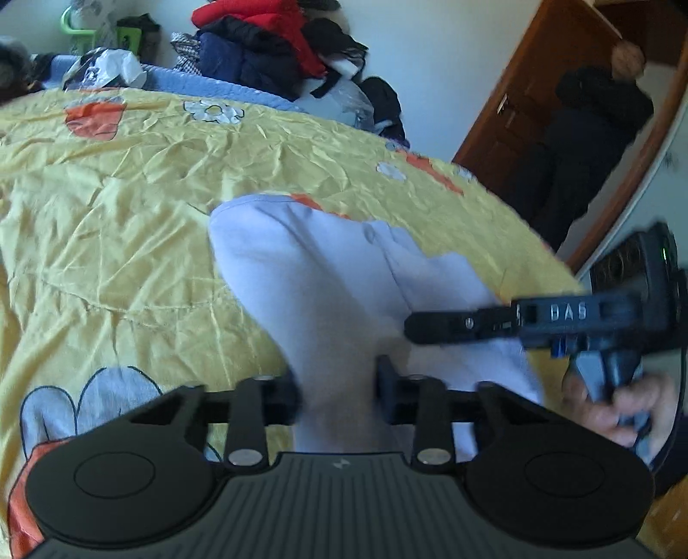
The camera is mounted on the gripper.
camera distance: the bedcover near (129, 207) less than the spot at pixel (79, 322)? Nope
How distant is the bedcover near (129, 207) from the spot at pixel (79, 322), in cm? Approximately 10.8 centimetres
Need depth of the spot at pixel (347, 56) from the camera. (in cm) Approximately 131.8 centimetres
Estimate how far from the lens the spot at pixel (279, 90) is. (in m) Approximately 1.204 metres
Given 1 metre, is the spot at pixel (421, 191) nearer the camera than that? Yep
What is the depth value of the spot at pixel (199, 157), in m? Approximately 0.283 metres
